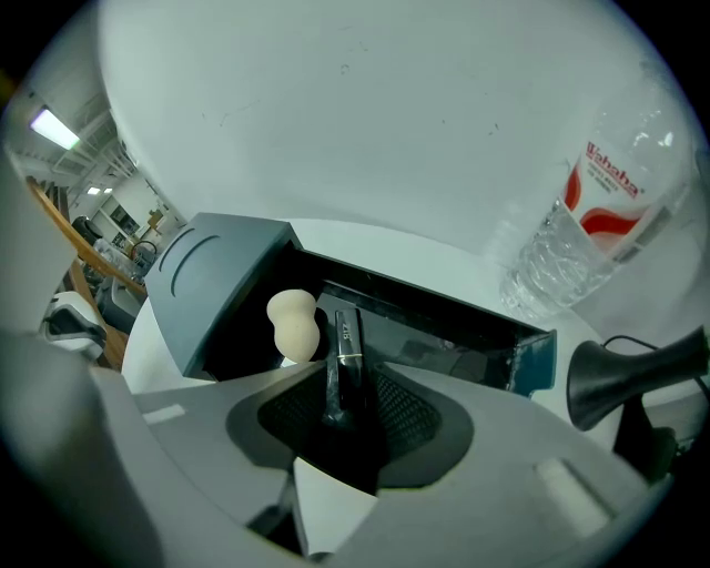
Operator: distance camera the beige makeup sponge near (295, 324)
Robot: 11.8 centimetres
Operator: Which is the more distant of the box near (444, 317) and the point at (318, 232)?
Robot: the point at (318, 232)
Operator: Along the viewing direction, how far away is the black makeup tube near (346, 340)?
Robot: 12.5 centimetres
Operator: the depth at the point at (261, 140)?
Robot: 18.3 centimetres
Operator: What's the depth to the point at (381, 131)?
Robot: 11.8 centimetres
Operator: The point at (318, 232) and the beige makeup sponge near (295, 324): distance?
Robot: 15.6 centimetres
